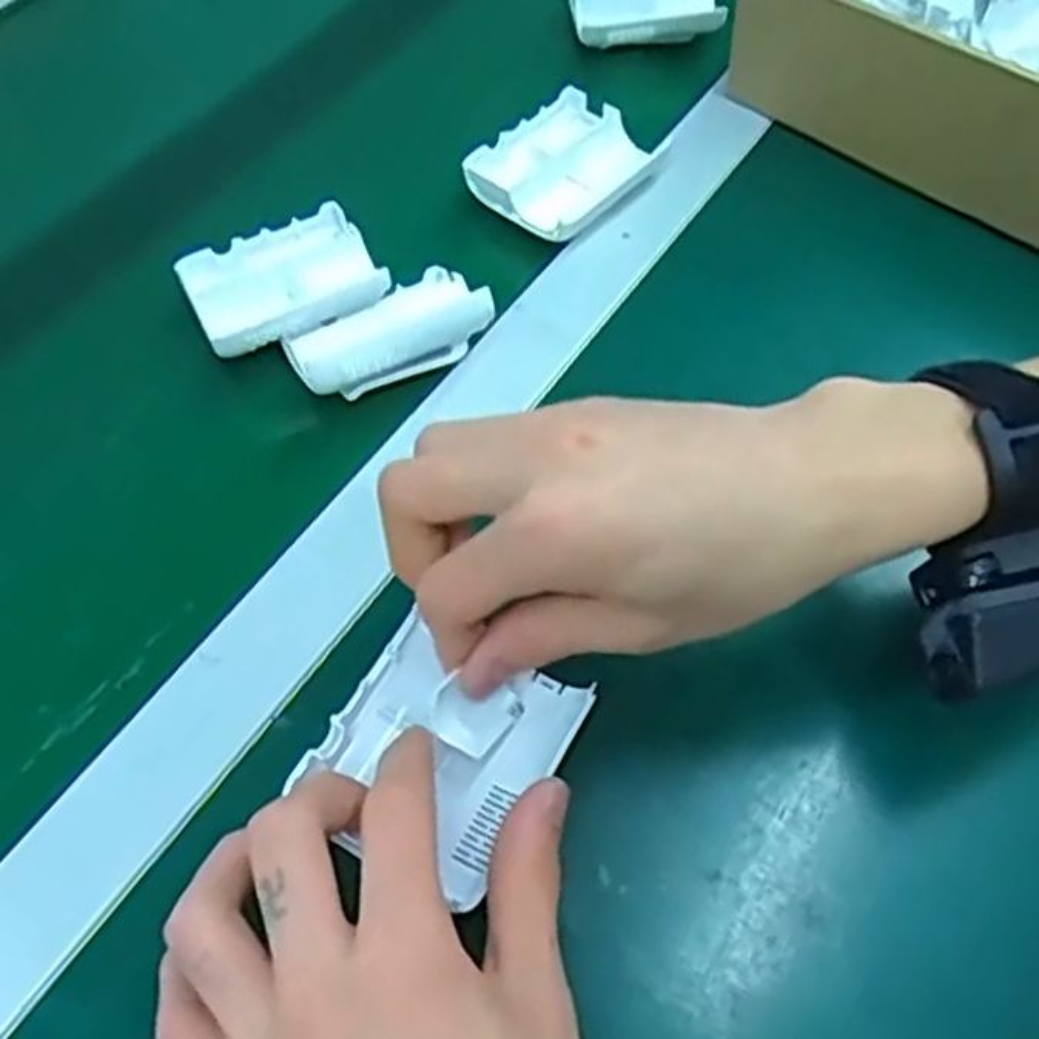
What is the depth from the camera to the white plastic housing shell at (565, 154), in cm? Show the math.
Edge pixels: (495, 213), (619, 111)
Actual size across the line of sight ≈ 7.8 cm
Size in pixels = √((619 - 495)² + (213 - 111)²) = 161 px
Focal length ≈ 1000 px
Distance from the camera = focal length × actual size / size in pixels = 1000 × 7.8 / 161 = 48.4 cm
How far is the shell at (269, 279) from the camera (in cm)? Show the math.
Edge pixels: (194, 312), (367, 248)
Actual size across the line of sight ≈ 8.2 cm
Size in pixels = √((367 - 194)² + (312 - 248)²) = 184 px
Distance from the camera = focal length × actual size / size in pixels = 1000 × 8.2 / 184 = 44.6 cm
